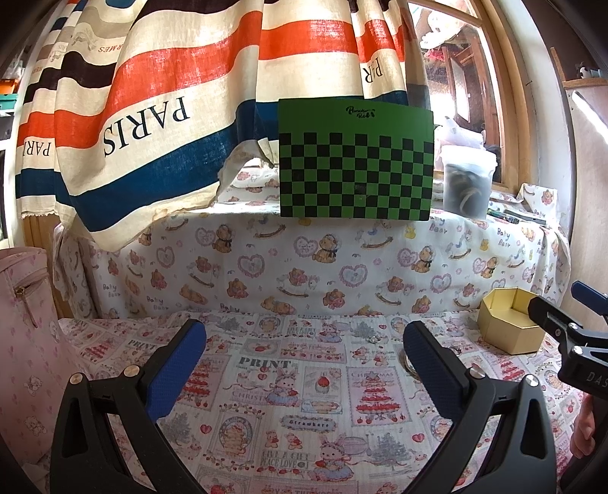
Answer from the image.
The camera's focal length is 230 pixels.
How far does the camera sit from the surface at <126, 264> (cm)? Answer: 31.0 cm
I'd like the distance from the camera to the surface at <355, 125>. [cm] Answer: 21.1 cm
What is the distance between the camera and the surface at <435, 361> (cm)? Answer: 7.1 cm
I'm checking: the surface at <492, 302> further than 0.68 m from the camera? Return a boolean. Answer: False
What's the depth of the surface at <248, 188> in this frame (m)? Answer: 0.376 m
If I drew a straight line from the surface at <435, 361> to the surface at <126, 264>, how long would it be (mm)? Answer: 419 mm
